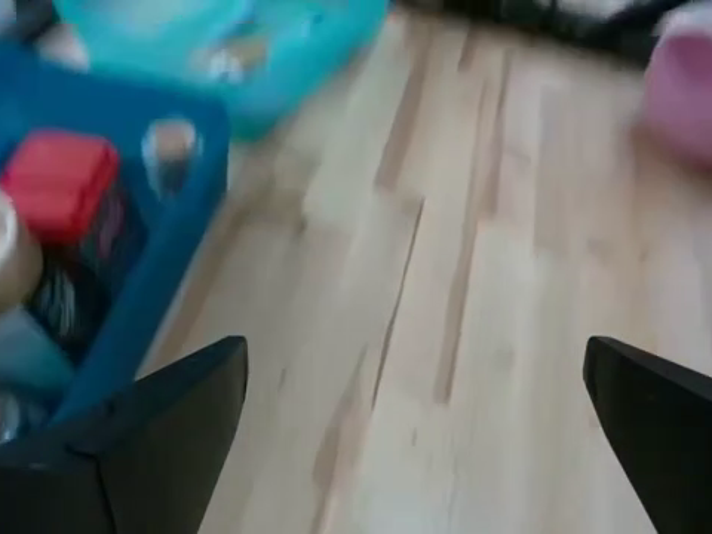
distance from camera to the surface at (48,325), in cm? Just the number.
21.9
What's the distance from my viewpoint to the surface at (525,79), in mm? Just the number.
485
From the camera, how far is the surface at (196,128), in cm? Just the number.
32.5
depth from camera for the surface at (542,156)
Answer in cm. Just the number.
42.1
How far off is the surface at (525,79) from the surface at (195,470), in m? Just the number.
0.504
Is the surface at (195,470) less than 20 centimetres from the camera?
yes
